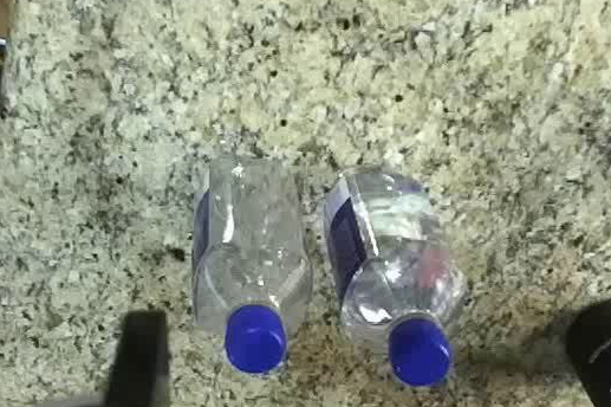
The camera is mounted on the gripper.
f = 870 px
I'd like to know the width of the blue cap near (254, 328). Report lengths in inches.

1

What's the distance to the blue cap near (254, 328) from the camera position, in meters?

0.43

